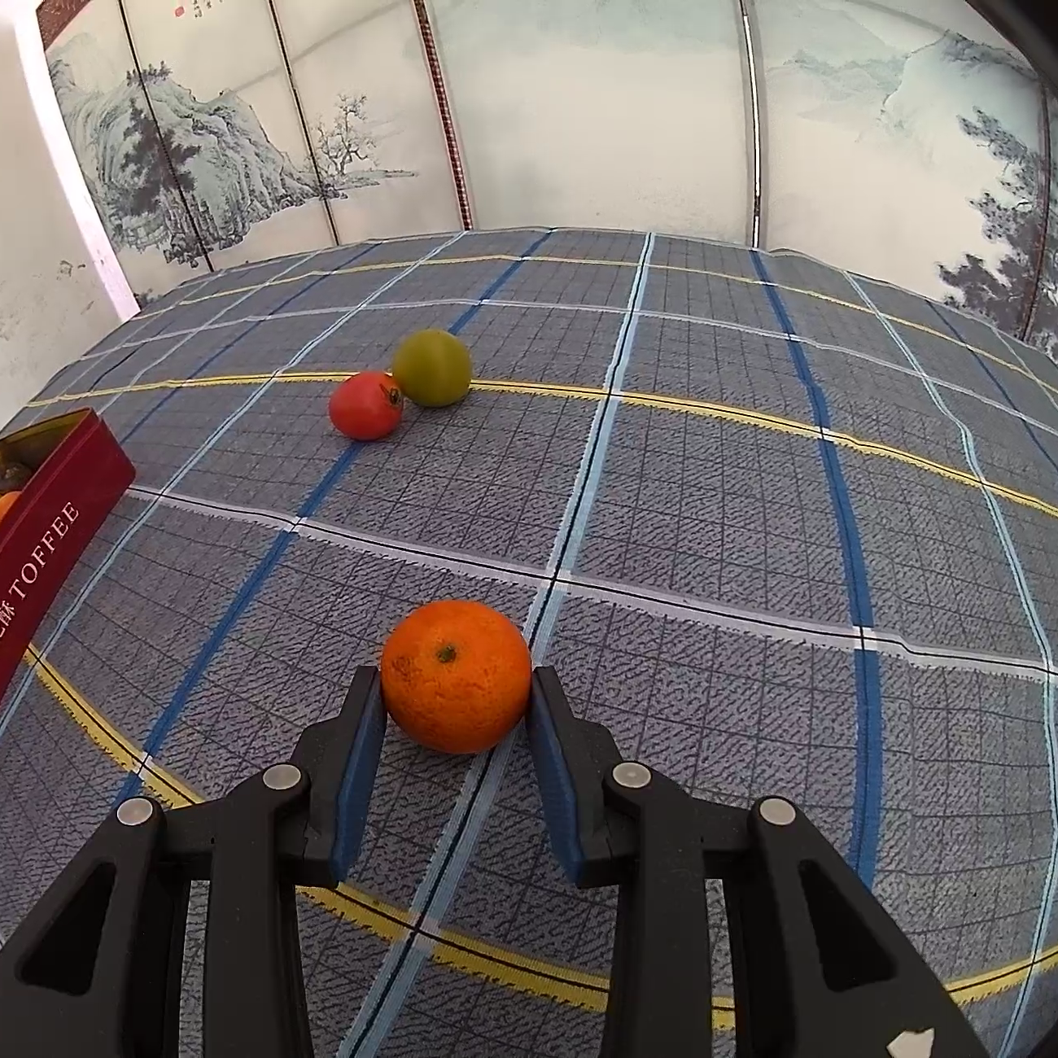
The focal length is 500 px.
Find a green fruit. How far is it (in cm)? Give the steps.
Location: (433, 365)
Opposite edges: (391, 367), (470, 367)
Span in pixels = 470 - 391 = 79 px
Physical span ≈ 3.6 cm
Distance from the camera = focal length * physical span / span in pixels = 500 * 3.6 / 79 = 22.8 cm
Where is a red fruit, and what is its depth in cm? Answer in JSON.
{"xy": [365, 405], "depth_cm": 20.7}
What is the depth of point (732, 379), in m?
0.214
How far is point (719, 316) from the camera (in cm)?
26.3
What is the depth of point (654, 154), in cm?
53.9
